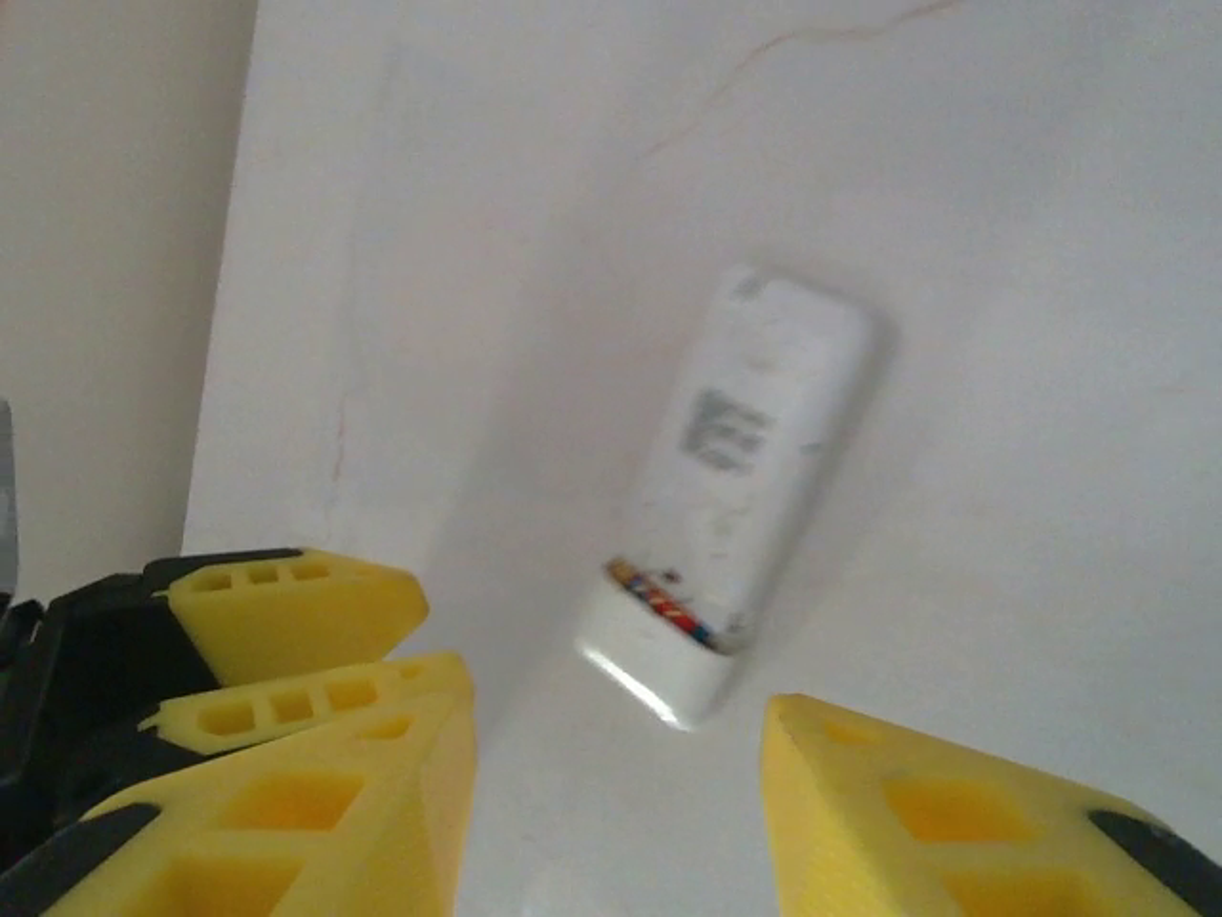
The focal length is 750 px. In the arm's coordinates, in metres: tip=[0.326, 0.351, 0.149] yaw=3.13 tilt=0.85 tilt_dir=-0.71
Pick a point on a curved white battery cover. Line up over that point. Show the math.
Curved white battery cover: at (774, 371)
Going straight down, the gripper lands at: (954, 603)
Offset right in the picture ~ -0.043 m
Offset up in the picture ~ 0.063 m
Picture right, in the arm's axes = (cos(yaw), sin(yaw)) = (cos(3.13), sin(3.13)) = (-1.000, 0.012)
Picture up, in the arm's axes = (-sin(yaw), cos(yaw)) = (-0.012, -1.000)
Move = offset right * picture right + offset up * picture up = -0.043 * (-1.000, 0.012) + 0.063 * (-0.012, -1.000) = (0.042, -0.064) m
Goal = tip + move = (0.326, 0.351) + (0.042, -0.064) = (0.368, 0.287) m
Distance to move = sqrt(0.042**2 + (-0.064)**2) = 0.077 m
Already lined up (within 0.02 m)? 0.077 >= 0.02, so no
